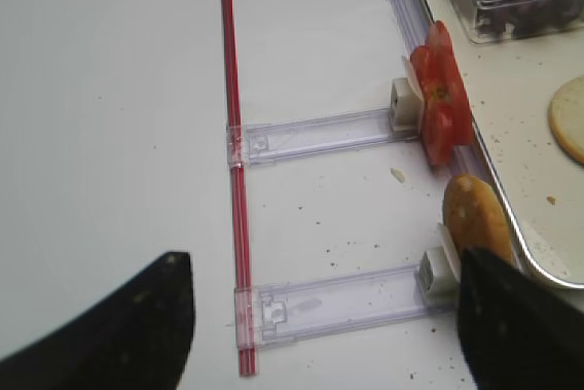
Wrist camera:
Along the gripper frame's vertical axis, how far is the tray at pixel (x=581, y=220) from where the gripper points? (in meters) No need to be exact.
0.09 down
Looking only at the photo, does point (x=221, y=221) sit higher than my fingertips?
yes
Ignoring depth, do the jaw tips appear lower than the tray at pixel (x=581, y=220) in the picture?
yes
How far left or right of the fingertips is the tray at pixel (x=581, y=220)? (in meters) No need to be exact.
0.18 right
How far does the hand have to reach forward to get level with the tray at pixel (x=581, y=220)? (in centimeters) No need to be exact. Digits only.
21
